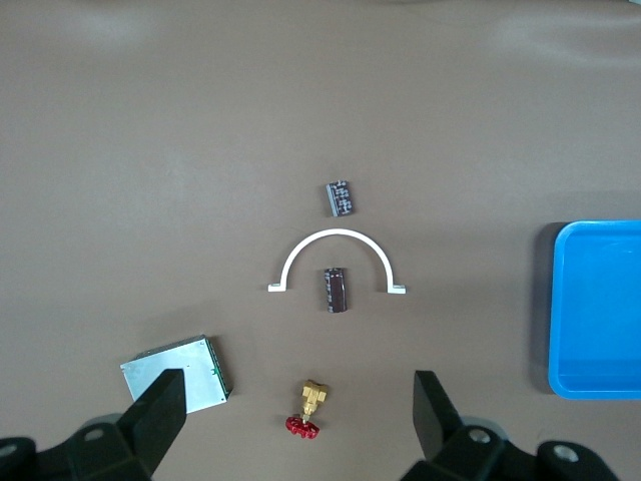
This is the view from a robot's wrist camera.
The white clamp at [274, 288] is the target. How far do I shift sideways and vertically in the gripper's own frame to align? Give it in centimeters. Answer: Shift 6.0 centimeters to the left and 3.4 centimeters down.
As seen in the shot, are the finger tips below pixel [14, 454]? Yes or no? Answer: No.
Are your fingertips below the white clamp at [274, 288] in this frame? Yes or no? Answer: Yes.
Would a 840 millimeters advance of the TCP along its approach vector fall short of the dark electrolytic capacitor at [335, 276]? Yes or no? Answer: No
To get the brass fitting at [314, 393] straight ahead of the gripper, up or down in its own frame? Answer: Move down.
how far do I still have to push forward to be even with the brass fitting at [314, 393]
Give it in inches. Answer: 15.5 inches or so.
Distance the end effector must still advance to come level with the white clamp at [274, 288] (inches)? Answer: Approx. 15.5 inches.
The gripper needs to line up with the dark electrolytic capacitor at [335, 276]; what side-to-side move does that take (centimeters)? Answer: 2.6 centimeters to the right or so.
